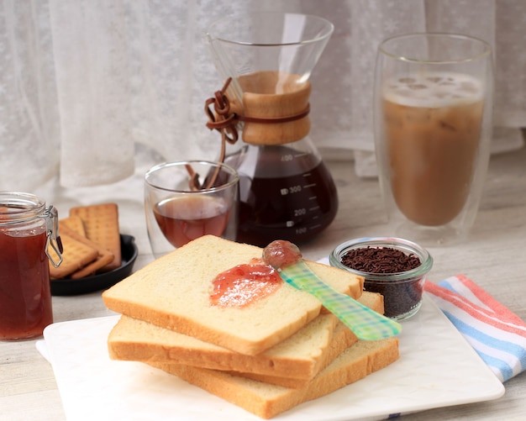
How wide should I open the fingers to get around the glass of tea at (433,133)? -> 84 mm.
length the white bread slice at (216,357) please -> 159 mm.
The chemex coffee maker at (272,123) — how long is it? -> 165 mm.
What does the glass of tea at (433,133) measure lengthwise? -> 154 mm.
